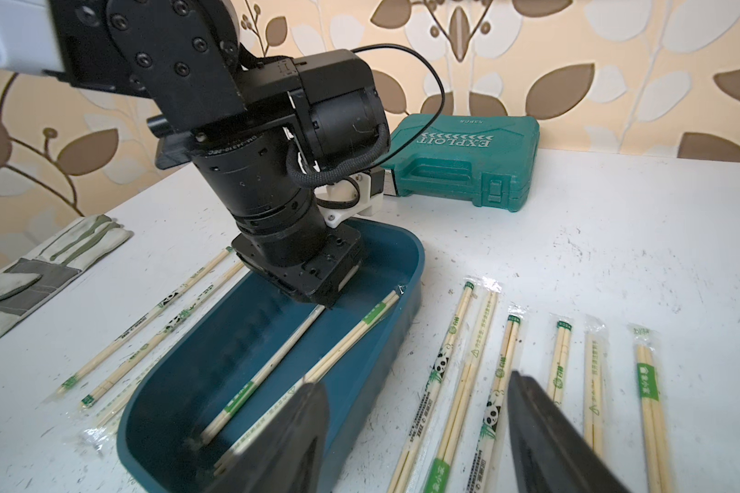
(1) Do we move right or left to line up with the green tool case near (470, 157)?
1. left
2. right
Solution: 2. right
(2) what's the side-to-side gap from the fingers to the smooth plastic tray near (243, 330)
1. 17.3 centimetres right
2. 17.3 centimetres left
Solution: 2. 17.3 centimetres left
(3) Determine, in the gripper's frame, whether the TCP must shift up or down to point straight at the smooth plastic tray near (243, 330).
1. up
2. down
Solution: 2. down
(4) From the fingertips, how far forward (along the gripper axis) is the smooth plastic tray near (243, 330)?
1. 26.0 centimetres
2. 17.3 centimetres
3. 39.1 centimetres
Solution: 2. 17.3 centimetres
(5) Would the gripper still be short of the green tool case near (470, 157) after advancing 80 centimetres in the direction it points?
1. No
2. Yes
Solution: 1. No
